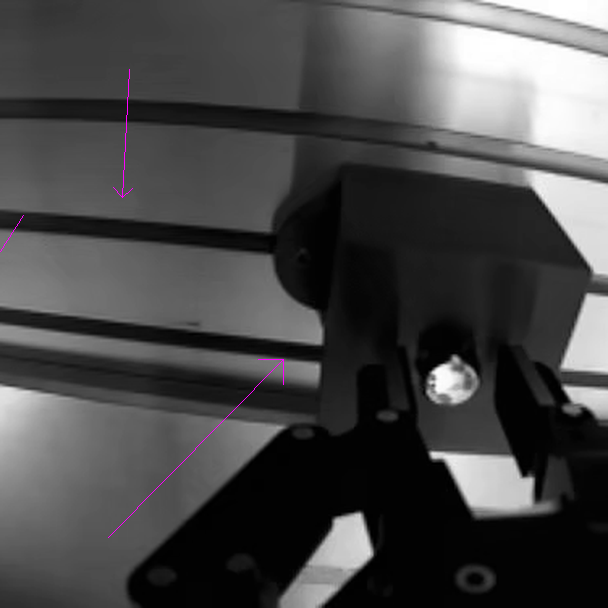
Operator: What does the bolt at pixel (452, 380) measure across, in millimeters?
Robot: 15
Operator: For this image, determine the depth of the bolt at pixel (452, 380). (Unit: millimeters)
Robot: 174
